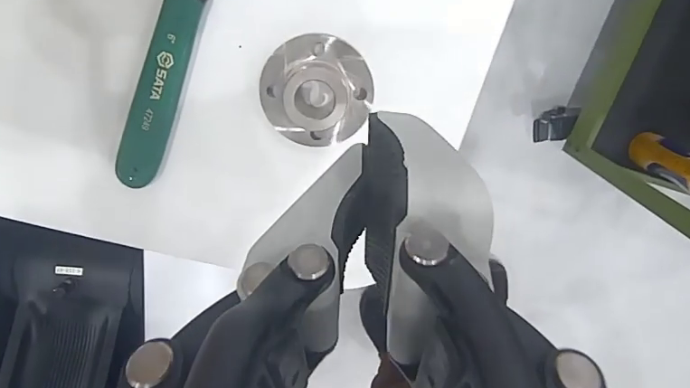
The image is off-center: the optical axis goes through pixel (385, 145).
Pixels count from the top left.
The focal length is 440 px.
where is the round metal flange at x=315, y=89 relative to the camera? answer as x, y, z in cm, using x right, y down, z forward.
(-3.0, -3.1, 21.7)
